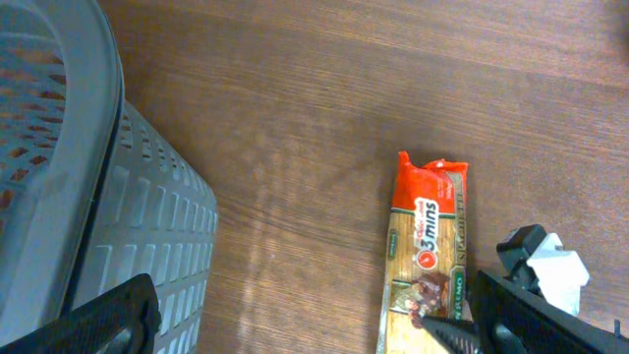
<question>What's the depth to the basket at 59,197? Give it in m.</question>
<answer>0.114 m.</answer>
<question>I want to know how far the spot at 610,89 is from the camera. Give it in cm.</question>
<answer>40.2 cm.</answer>
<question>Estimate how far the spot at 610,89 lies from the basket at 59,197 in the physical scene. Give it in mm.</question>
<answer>562 mm.</answer>
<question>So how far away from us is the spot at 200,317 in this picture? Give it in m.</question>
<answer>0.354 m.</answer>
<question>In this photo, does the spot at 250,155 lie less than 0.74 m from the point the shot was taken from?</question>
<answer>Yes.</answer>
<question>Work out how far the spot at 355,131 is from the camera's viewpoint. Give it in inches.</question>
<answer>15.9 in.</answer>
